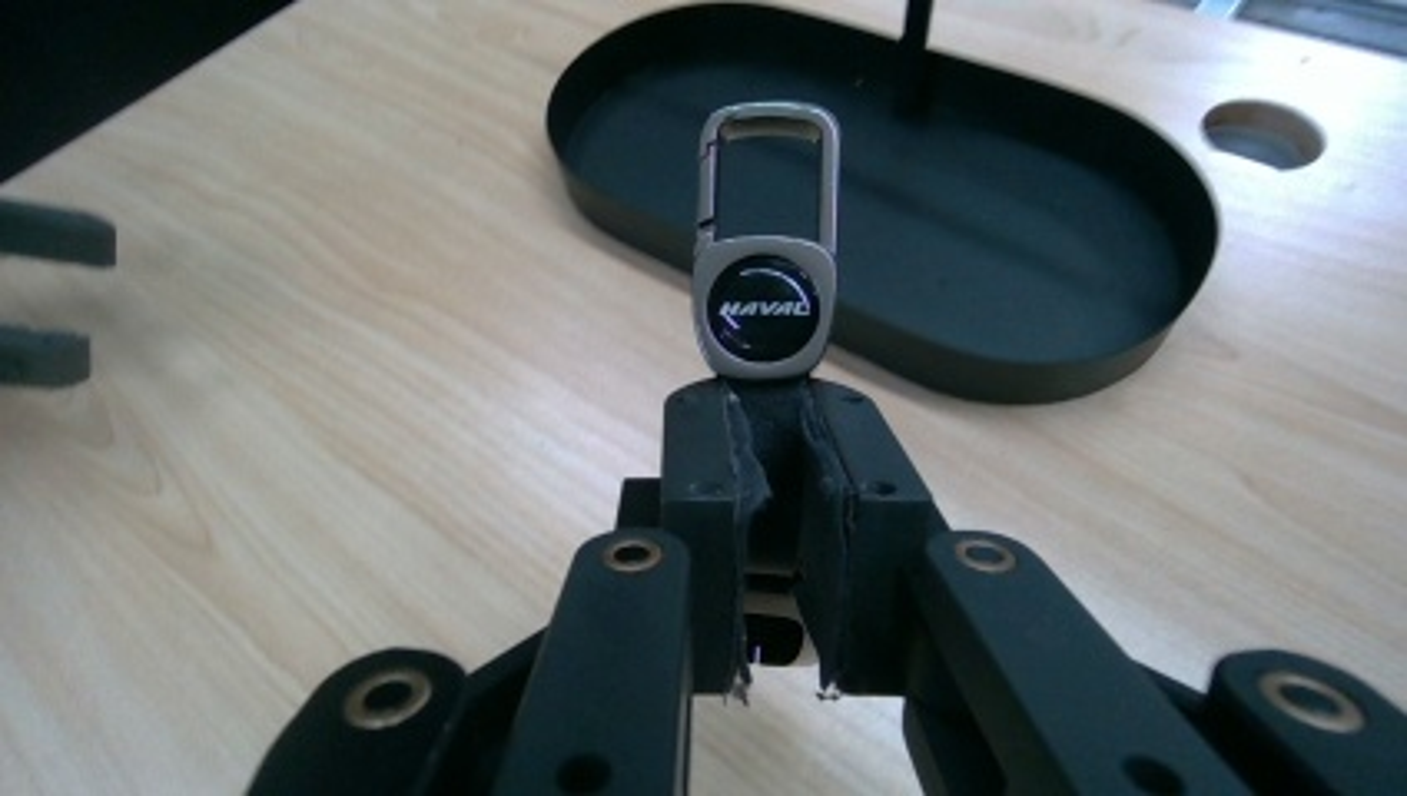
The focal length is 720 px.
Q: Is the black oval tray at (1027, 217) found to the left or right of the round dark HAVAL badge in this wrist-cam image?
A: Right
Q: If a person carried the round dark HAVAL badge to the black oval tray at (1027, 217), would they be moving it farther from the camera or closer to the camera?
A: Farther
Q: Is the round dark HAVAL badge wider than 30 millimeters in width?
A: No
